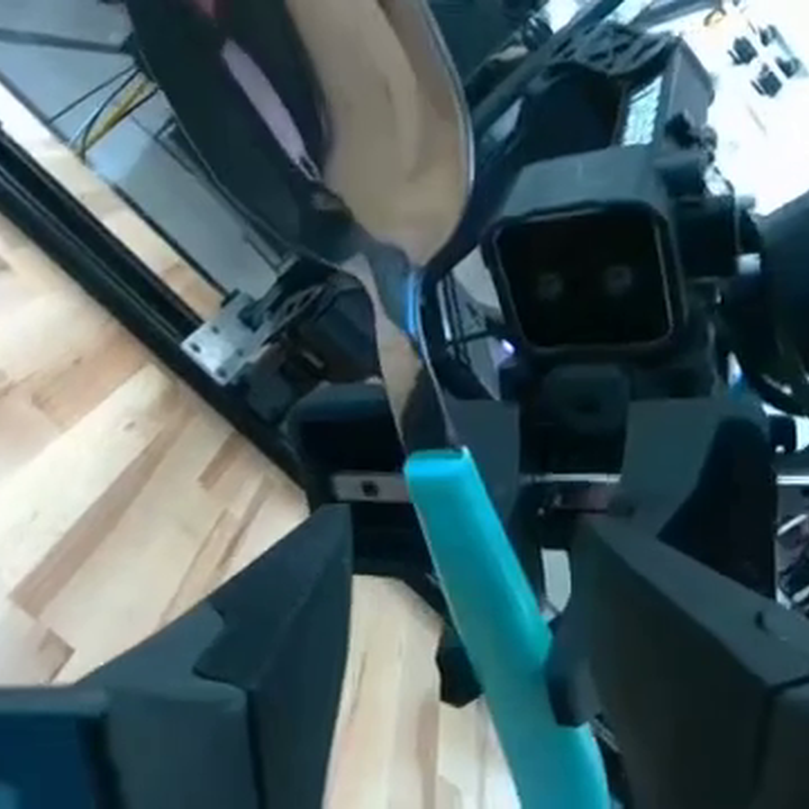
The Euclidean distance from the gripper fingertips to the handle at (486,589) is 12mm.
